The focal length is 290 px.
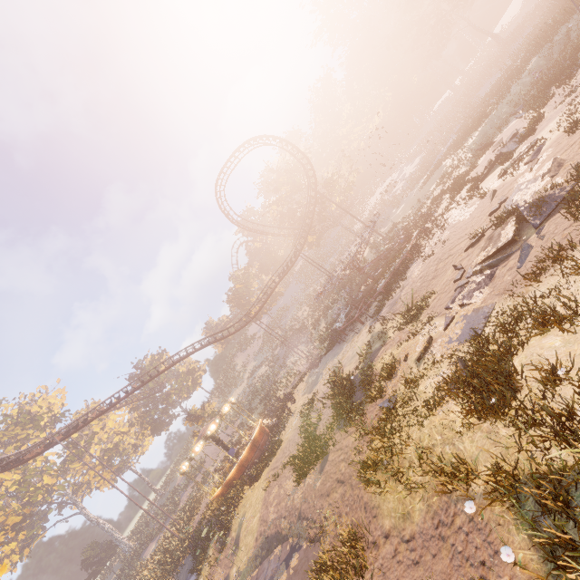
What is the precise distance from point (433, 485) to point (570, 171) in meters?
11.7

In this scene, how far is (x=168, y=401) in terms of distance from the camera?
54.8 m

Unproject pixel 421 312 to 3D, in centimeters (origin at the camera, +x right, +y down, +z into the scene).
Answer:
(652, 110, 1434)

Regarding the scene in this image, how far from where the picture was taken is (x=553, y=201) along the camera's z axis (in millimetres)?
9891

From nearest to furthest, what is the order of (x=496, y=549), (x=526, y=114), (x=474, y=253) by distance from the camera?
(x=496, y=549), (x=474, y=253), (x=526, y=114)

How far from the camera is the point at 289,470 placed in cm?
1598

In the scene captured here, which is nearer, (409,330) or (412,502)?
(412,502)

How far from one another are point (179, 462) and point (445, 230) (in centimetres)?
6726

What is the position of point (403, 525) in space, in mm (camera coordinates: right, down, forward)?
(2621, 5420, 6684)

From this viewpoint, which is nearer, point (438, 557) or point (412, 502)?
point (438, 557)

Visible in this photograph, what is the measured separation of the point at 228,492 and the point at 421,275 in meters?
21.4

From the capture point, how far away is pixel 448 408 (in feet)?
23.7

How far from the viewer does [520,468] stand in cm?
452

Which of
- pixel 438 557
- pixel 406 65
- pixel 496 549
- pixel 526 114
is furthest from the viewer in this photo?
pixel 406 65

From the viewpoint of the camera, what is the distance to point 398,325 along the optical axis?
51.8 feet

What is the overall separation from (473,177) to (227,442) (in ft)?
147

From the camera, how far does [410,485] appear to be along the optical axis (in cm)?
669

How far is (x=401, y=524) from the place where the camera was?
22.1ft

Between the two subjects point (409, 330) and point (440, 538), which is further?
point (409, 330)

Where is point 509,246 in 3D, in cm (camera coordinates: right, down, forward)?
(817, -160, 1078)

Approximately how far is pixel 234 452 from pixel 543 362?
27763mm

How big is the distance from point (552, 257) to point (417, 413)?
5749mm

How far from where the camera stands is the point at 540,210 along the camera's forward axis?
399 inches
